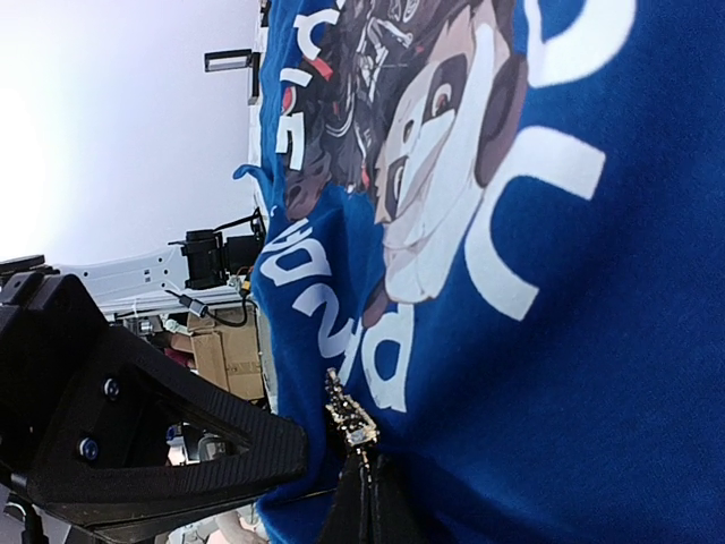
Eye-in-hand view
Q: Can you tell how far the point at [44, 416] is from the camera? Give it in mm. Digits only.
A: 80
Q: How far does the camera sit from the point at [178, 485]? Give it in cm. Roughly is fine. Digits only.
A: 8
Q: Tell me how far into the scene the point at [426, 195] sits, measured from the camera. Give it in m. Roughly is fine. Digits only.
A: 0.10
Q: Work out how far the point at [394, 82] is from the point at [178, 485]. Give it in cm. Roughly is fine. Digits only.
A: 14
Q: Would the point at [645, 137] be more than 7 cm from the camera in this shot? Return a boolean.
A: false
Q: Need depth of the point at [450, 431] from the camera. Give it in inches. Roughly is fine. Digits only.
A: 3
